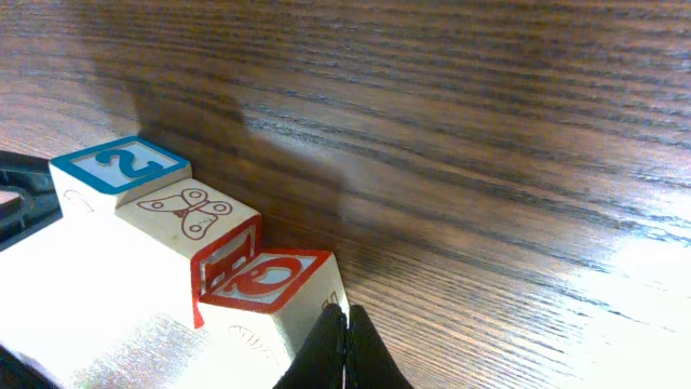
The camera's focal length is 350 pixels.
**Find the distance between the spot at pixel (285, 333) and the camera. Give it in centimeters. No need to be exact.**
9 cm

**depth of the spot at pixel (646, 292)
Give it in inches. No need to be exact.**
3 in

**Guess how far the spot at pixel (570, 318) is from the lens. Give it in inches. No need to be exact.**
3 in

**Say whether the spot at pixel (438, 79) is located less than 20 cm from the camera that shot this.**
Yes

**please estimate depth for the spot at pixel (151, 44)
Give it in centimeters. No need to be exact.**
11 cm

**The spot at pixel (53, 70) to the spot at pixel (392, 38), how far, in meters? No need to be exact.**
0.14 m

